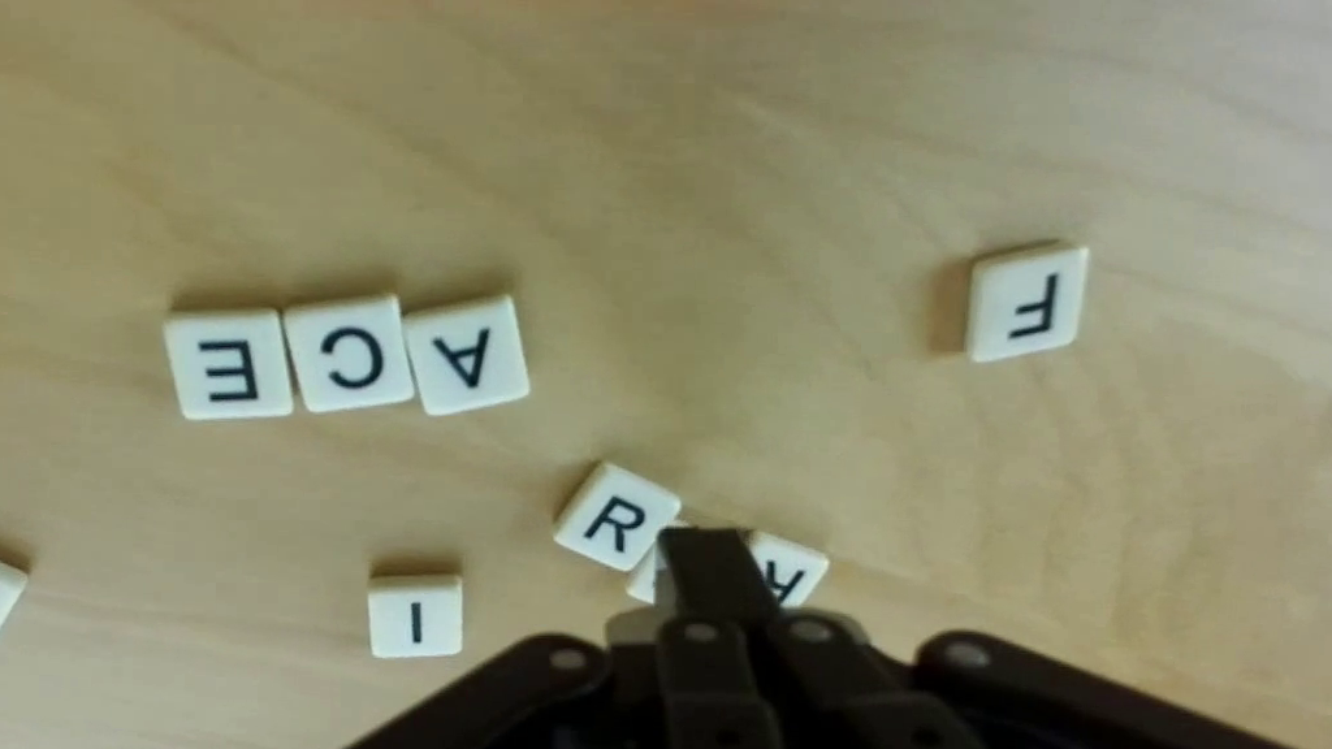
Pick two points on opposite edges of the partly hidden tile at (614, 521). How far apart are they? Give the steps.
Actual size ≈ 1.9 cm
Edges: (596, 560), (638, 475)
Apparent size = √((638 - 596)² + (560 - 475)²) = 95 px
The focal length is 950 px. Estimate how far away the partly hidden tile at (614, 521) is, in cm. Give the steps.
Distance = focal length · actual size / apparent size = 950 · 1.9 / 95 = 19.0 cm
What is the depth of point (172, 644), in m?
0.193
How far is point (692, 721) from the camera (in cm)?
10.1
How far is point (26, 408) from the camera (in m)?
0.162
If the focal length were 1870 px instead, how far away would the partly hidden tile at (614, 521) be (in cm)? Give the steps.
Distance = focal length · actual size / apparent size = 1870 · 1.9 / 95 = 37.4 cm
